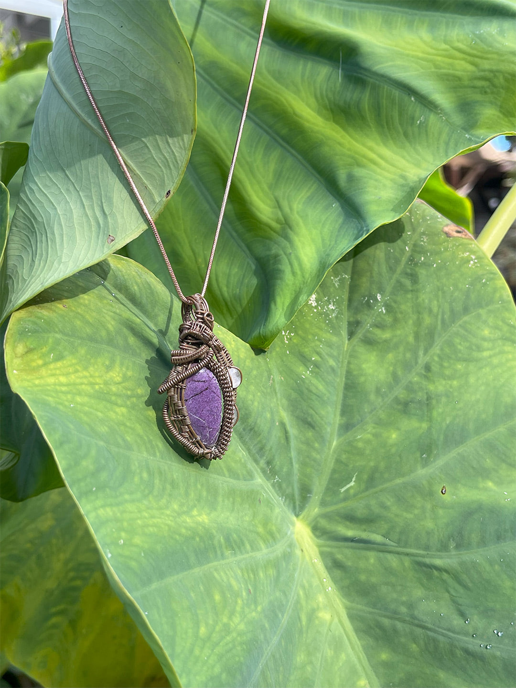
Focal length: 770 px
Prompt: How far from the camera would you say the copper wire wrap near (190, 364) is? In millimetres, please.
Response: Close to 258 millimetres.

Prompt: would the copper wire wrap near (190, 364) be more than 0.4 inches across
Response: Yes

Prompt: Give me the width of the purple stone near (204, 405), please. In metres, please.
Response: I'd say 0.012 metres.

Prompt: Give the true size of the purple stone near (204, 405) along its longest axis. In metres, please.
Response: I'd put the purple stone near (204, 405) at 0.026 metres.

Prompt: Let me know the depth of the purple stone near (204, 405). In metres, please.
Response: Roughly 0.261 metres from the viewpoint.

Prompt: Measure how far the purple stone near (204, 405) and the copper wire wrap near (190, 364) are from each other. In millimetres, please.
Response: ~15 millimetres

